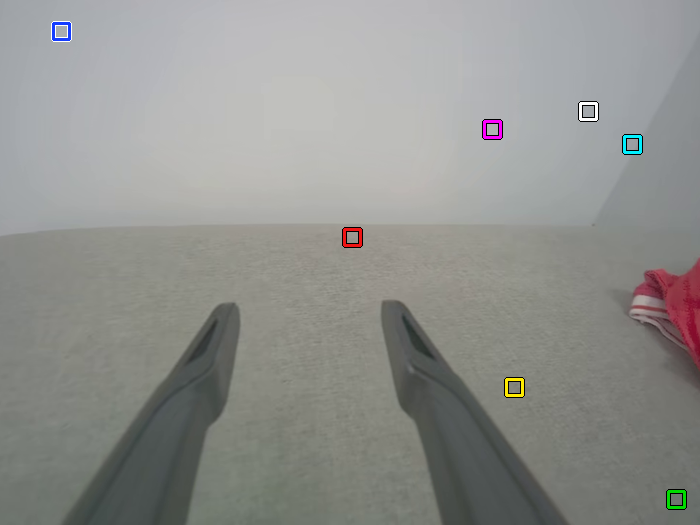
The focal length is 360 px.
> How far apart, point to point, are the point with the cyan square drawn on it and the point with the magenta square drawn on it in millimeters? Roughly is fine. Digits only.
305
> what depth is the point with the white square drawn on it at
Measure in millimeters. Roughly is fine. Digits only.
610
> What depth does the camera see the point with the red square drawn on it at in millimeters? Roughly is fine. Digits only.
368
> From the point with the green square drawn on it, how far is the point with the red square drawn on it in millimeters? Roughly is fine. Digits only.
285
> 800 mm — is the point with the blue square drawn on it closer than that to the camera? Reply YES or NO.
YES
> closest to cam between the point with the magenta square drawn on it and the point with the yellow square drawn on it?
point with the yellow square drawn on it
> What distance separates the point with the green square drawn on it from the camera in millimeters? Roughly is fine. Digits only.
197
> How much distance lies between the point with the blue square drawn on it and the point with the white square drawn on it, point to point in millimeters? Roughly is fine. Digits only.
761
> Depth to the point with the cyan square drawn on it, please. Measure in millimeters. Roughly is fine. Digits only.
676
